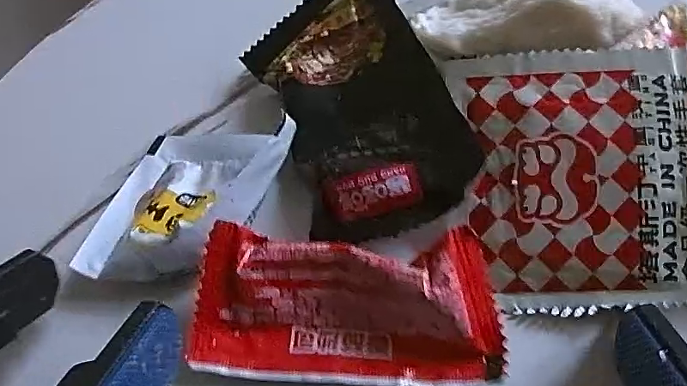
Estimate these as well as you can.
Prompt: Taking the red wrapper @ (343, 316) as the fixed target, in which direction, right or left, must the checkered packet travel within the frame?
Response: left

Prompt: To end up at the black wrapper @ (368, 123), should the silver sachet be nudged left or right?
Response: right

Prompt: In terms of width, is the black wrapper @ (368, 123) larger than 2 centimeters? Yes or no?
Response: yes

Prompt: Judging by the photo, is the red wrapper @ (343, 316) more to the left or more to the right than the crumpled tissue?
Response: left

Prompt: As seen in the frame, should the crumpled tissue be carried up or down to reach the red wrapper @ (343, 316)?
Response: down

